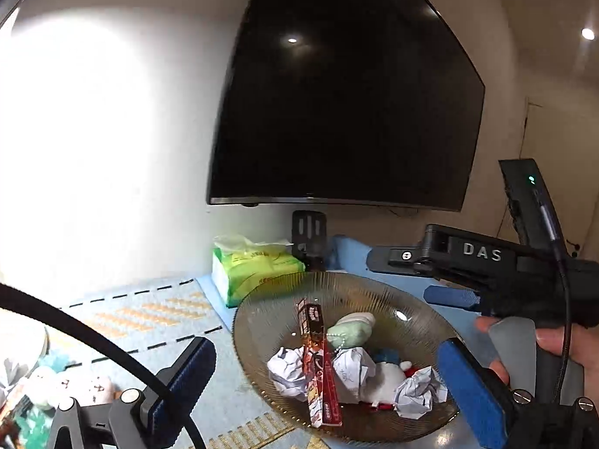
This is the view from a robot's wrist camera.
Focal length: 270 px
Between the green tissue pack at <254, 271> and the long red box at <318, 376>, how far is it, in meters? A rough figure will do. Just about 0.21 meters.
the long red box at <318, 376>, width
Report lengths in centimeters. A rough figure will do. About 3 centimeters.
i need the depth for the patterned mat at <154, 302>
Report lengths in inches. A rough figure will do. It's about 13 inches away.
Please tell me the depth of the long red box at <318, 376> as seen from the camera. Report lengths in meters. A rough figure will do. Around 0.23 meters.
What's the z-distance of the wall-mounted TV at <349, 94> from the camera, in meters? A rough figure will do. Roughly 0.35 meters from the viewpoint.
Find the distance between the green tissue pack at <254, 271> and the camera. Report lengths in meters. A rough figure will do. The green tissue pack at <254, 271> sits about 0.39 meters away.
